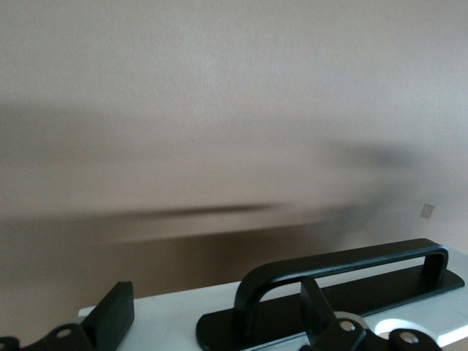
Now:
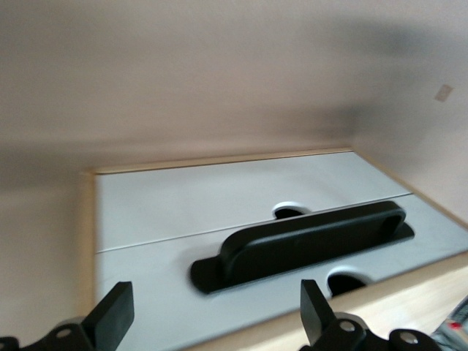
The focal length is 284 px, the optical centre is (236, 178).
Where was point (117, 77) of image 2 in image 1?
[125, 227]
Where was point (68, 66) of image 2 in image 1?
[81, 221]
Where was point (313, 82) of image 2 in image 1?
[306, 214]
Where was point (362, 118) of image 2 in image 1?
[355, 240]
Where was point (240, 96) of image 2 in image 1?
[239, 232]
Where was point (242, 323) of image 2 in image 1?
out of view
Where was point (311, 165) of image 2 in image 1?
hidden
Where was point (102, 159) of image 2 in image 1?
hidden
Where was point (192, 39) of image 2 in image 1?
[196, 190]
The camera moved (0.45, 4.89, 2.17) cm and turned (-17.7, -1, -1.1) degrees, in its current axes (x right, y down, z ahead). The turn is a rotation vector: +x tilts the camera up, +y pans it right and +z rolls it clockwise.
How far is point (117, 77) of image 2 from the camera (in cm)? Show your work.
Same point in image 1: (125, 227)
Lens distortion: small
Corrected for the turn = (125, 227) rotated by (17.7, 1, 1.1) degrees = (131, 136)
Shift in y = 136 - 77 = 59 px
Pixels from centre = 136 - 178 = -42 px
Depth = (focal length * move down - pixels from centre * move ahead) / shift = (284 * 4.89 - (-42) * 2.17) / 59 = (1388.76 - (-91.14)) / 59 = 1479.9 / 59 = 25.1 cm
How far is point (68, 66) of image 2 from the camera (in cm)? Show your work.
Same point in image 1: (81, 221)
Lens distortion: small
Corrected for the turn = (81, 221) rotated by (17.7, 1, 1.1) degrees = (87, 130)
Shift in y = 130 - 66 = 64 px
Pixels from centre = 130 - 178 = -48 px
Depth = (focal length * move down - pixels from centre * move ahead) / shift = (284 * 4.89 - (-48) * 2.17) / 64 = (1388.76 - (-104.16)) / 64 = 1492.92 / 64 = 23.3 cm
